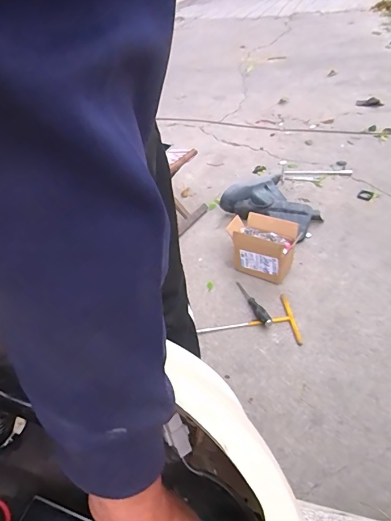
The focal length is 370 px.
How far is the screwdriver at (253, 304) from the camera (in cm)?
111.5
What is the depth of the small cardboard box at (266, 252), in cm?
120.8
